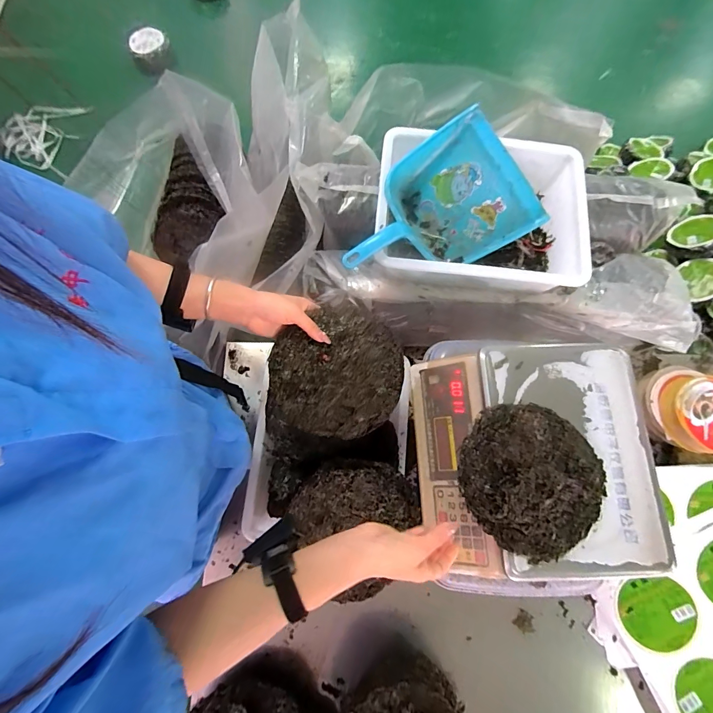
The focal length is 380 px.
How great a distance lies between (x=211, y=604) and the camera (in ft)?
1.267

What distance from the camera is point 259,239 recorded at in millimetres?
879

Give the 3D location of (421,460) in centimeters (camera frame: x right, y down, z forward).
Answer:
(10.7, 17.0, 61.4)

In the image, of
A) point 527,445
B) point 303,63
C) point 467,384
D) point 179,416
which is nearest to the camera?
point 179,416

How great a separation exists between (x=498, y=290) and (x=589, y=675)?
29.25 inches

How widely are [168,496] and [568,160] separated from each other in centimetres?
77.6

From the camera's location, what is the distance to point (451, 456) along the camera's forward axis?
0.586 m

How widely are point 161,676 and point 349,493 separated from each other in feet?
1.100

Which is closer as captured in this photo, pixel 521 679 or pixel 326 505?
pixel 326 505

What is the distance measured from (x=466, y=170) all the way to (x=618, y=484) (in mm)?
544

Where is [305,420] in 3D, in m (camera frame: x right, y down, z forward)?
(-0.076, 0.095, 0.554)

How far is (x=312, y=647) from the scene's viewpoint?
0.704 m

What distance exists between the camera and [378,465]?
62.1 centimetres

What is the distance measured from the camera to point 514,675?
700mm

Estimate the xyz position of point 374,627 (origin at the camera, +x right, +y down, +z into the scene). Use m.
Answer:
(0.037, 0.561, 0.778)

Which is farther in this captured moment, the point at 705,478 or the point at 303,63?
the point at 303,63

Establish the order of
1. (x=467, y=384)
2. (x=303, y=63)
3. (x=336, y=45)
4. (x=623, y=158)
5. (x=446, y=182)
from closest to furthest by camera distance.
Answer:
(x=467, y=384) → (x=446, y=182) → (x=303, y=63) → (x=623, y=158) → (x=336, y=45)

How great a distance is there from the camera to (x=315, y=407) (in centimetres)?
55.7

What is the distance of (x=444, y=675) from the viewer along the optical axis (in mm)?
675

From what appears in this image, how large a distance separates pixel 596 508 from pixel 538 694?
18.18 inches

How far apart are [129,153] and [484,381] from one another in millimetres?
983

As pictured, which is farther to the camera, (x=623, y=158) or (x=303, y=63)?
(x=623, y=158)

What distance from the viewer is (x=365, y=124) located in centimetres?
93.9
